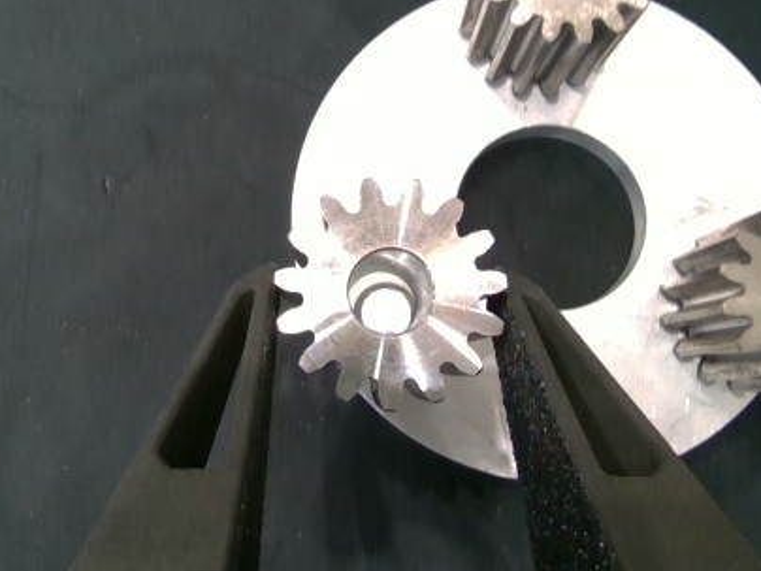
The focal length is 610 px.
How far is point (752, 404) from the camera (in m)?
0.168
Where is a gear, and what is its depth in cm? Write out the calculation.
Pixel: (392, 285)
Endpoints: (286, 291), (480, 299)
Size in the image = sqrt((480 - 286)**2 + (299 - 291)**2) = 194 px
True size ~ 3.4 cm
Distance = focal length * true size / size in the image = 610 * 3.4 / 194 = 10.7 cm
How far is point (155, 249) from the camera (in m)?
0.174
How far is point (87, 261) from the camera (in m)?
0.174
